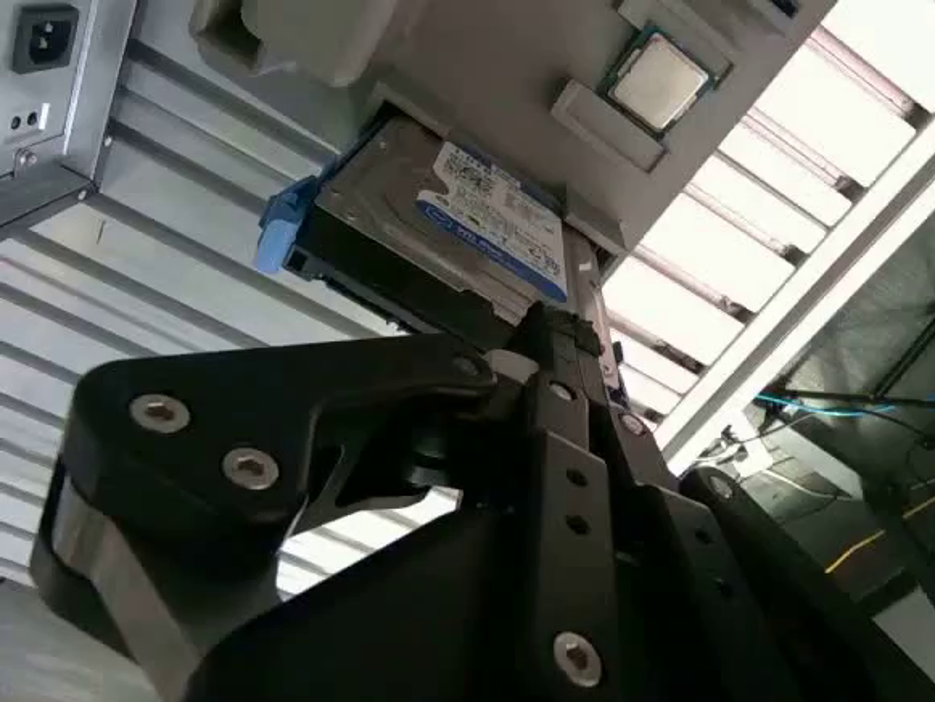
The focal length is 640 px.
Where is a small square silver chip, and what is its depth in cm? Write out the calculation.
Position in the image: (659, 82)
Opposite edges: (628, 60), (687, 108)
Apparent size = √((687 − 628)² + (108 − 60)²) = 76 px
Physical size ≈ 3.3 cm
Distance from the camera = focal length × physical size / apparent size = 640 × 3.3 / 76 = 27.8 cm
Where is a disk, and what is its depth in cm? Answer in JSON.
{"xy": [469, 218], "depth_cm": 21.6}
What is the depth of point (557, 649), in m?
0.065
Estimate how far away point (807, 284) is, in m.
0.338
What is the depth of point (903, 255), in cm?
118.6
